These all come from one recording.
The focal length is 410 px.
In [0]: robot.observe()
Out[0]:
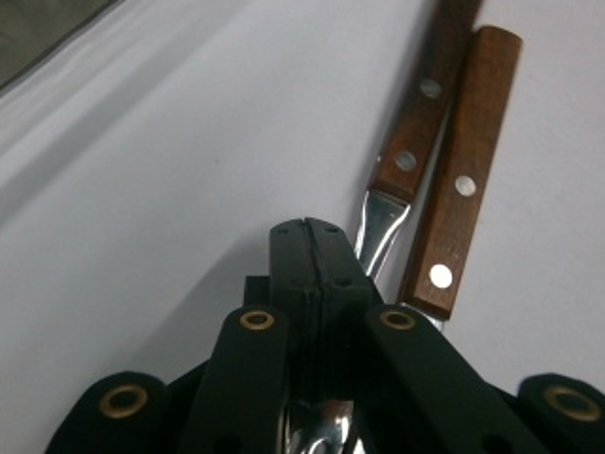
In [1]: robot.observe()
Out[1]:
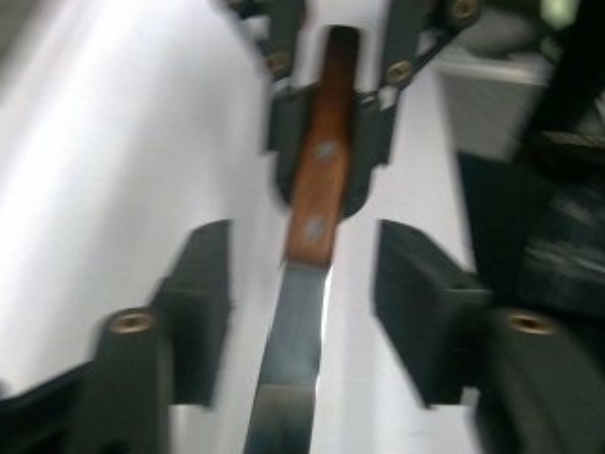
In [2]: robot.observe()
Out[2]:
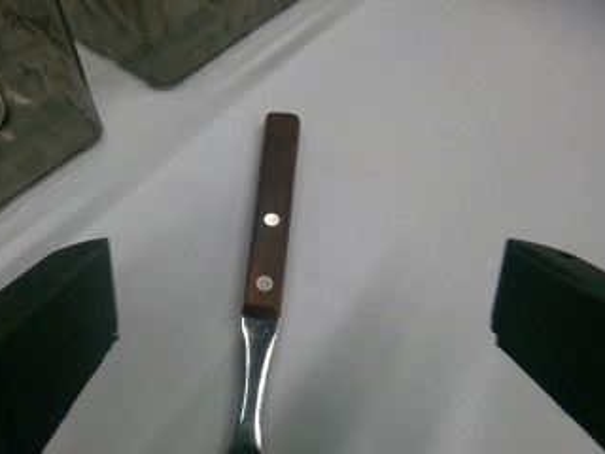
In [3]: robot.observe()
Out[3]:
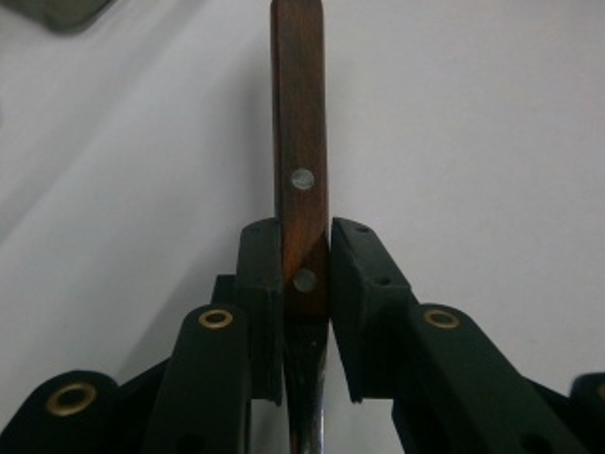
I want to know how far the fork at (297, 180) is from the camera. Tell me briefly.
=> Roughly 9.2 cm.
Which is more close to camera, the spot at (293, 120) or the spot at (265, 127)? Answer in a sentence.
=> That would be the spot at (293, 120).
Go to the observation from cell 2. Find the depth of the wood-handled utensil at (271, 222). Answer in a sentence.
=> The depth is 15.7 cm.
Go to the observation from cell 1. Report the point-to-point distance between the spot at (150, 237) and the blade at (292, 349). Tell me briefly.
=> Around 12.4 cm.
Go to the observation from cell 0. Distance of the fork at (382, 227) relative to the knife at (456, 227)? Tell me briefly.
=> Roughly 2.0 cm in a straight line.
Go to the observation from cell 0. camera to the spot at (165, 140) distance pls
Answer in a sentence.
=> It's 12.1 cm away.
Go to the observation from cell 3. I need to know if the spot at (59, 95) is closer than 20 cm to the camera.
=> yes
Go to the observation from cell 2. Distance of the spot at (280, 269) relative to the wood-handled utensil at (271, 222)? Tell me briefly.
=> Around 2.0 cm, point to point.
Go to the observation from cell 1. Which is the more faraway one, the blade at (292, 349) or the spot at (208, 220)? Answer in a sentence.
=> The spot at (208, 220) is farther.
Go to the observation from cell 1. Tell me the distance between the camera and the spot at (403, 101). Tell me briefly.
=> Looks like 25.0 cm.
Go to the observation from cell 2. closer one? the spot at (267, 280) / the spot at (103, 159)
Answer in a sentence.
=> It looks like the spot at (267, 280) is nearer.
